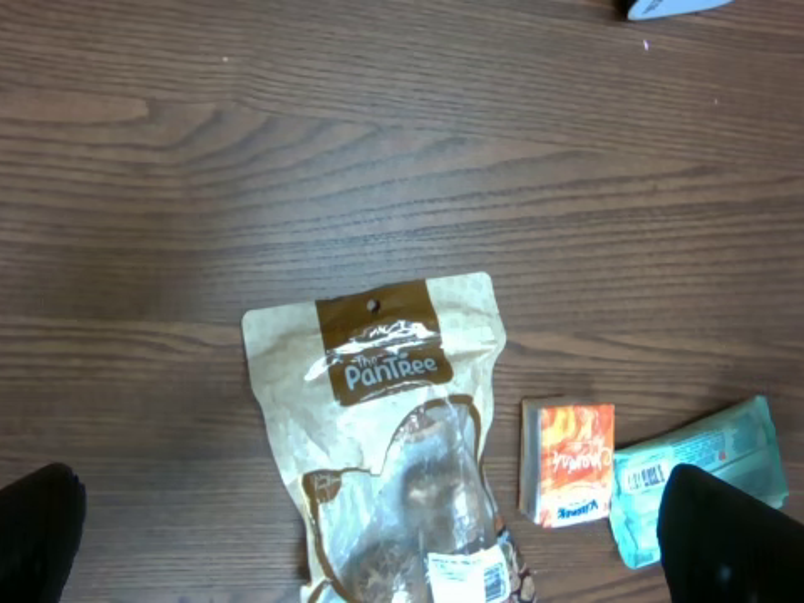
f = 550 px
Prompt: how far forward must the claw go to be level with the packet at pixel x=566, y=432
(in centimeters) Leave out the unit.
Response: 19.2

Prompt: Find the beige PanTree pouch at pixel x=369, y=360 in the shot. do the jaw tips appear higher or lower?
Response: lower

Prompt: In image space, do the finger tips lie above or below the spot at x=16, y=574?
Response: above

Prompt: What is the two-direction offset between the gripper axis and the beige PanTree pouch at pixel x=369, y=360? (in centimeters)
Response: 0.4 right, then 9.2 down

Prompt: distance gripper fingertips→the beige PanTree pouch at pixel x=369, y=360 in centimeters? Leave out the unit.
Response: 21.2

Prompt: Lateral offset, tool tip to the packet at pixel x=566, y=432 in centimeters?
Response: 12.5 right

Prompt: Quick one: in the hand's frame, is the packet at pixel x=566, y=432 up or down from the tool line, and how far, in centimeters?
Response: 14.5 down

